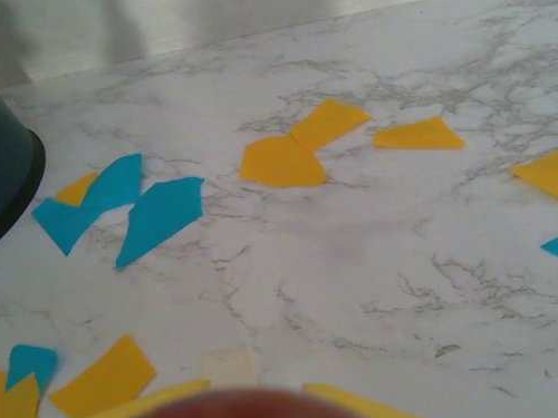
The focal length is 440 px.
- What's the spatial distance between the spot at column 393, row 357 and the spot at column 542, row 169?
Options: 4.3 inches | 6.8 inches | 11.0 inches
- 6.8 inches
- What's the depth of the spot at column 540, row 266 in this frame?
Options: 14.9 inches | 10.6 inches
- 10.6 inches
- Can you tell if the spot at column 393, row 357 is more than 4.3 inches away from the camera?
Options: Yes | No
- Yes
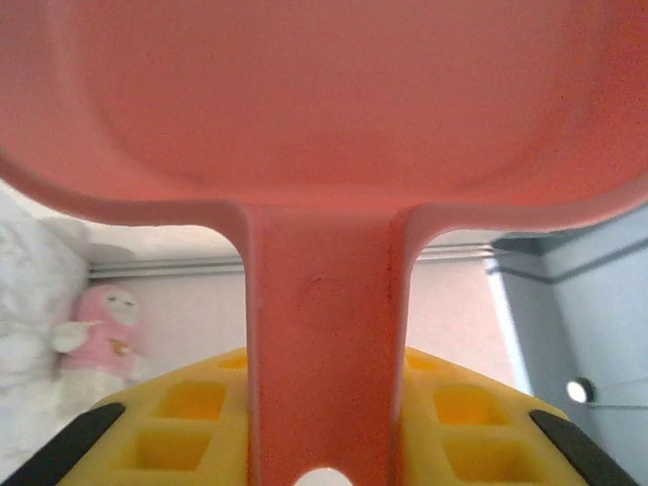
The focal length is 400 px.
- What's the spatial distance between the spot at column 628, row 296 and the spot at column 170, row 111?
Options: 46.8 inches | 78.1 inches | 28.1 inches | 130.2 inches
- 130.2 inches
- What's the depth of the spot at column 100, row 290 in this frame?
Options: 15.3 inches | 59.8 inches | 118.1 inches | 30.3 inches
- 30.3 inches
- Can you tell if the spot at column 628, row 296 is more than 170 inches away from the camera?
Options: Yes | No
- No
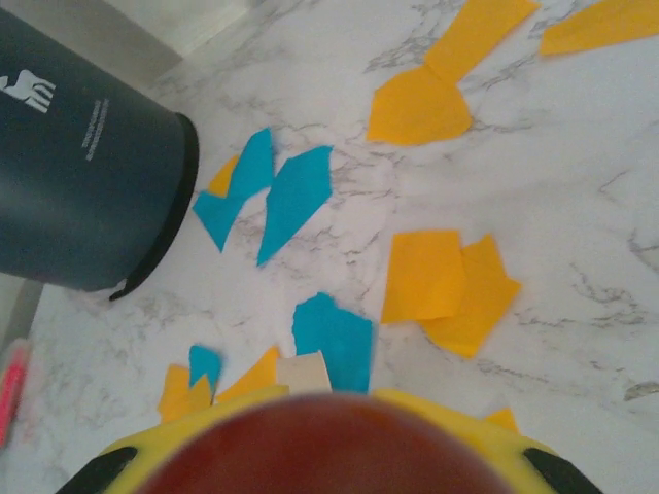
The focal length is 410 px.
- What's the spatial distance between the spot at column 209, row 442 and the spot at column 256, row 286?
Options: 38.9 inches | 19.1 inches | 9.4 inches
- 9.4 inches
- What's the depth of the spot at column 178, row 442 in this frame?
Options: 4.2 inches | 2.6 inches
- 2.6 inches
- Can you tell if the spot at column 209, row 442 is more than 5 inches away from the camera?
Options: Yes | No
- No
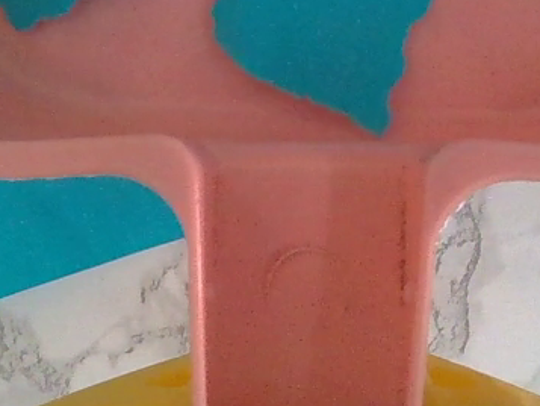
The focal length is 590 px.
- What's the spatial distance between the spot at column 195, row 61 and the spot at column 115, row 124?
Options: 0.2 inches | 0.3 inches | 0.7 inches
- 0.7 inches
- What's the depth of the spot at column 56, row 96 in this frame?
Options: 9.1 inches | 4.2 inches | 6.2 inches
- 4.2 inches
- Can you tell if the spot at column 212, row 28 is more than 7 inches away from the camera?
Options: No | Yes
- No
